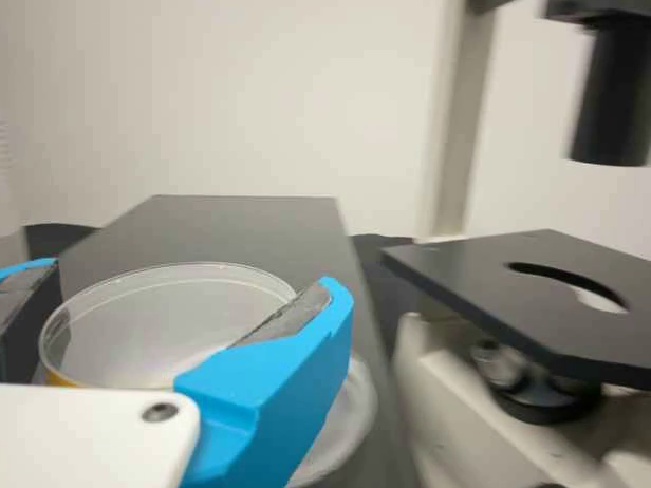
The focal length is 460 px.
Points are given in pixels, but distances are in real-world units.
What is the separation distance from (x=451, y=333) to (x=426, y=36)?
744mm

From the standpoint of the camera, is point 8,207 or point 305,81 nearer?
point 8,207

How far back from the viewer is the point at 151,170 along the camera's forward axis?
1024 mm

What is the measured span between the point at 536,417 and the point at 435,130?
230 millimetres

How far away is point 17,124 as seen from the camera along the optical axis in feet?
3.266

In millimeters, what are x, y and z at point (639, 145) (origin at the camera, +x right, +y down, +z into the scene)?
(175, -55, 257)

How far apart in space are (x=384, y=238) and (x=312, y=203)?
479mm

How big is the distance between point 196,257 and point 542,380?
28.7 centimetres

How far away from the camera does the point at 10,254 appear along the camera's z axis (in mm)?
515

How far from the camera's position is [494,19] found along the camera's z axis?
14.37 inches

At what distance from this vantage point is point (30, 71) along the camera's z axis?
0.961 meters

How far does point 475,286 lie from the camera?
289 mm

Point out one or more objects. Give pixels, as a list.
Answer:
- clear petri dish lid (166, 319)

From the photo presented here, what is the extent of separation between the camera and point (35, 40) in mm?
942

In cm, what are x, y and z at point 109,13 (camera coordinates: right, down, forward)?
(-42.6, -45.6, 92.3)

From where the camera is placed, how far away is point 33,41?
943mm

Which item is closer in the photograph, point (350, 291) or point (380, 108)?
point (350, 291)

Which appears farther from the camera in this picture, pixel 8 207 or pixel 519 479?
pixel 8 207
